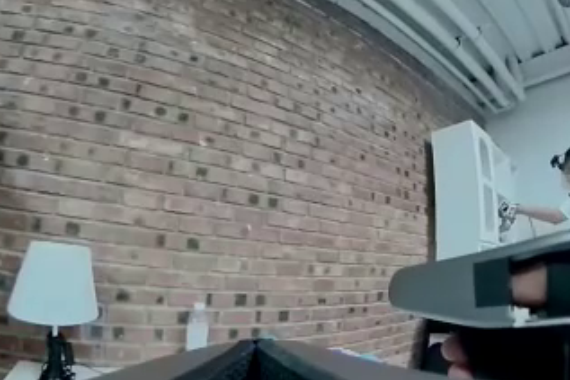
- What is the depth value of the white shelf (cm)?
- 118.4 cm, roughly.
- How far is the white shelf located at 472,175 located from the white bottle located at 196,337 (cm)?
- Around 149.2 cm.
